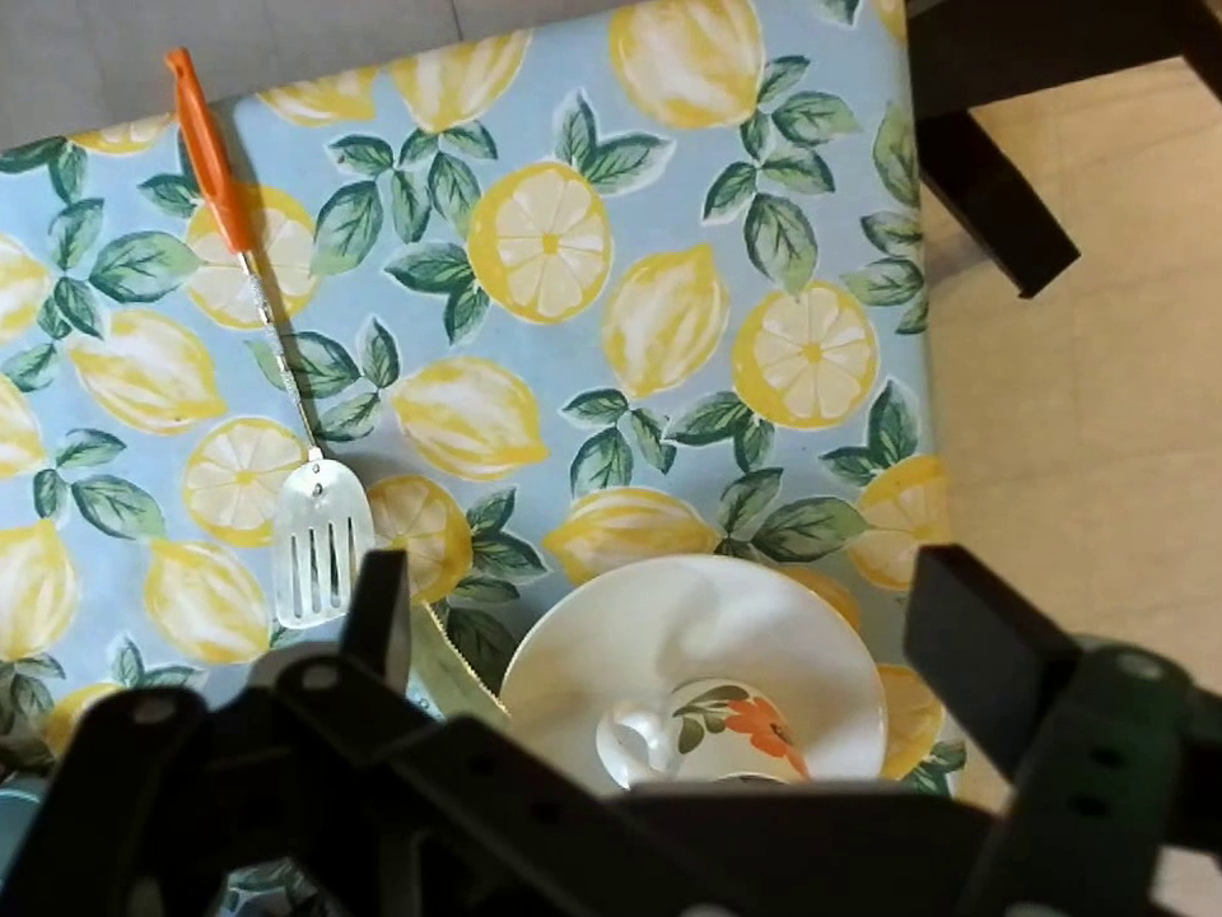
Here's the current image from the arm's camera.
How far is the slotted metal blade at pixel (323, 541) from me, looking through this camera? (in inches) 20.2 in
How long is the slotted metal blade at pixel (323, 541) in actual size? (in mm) 91 mm
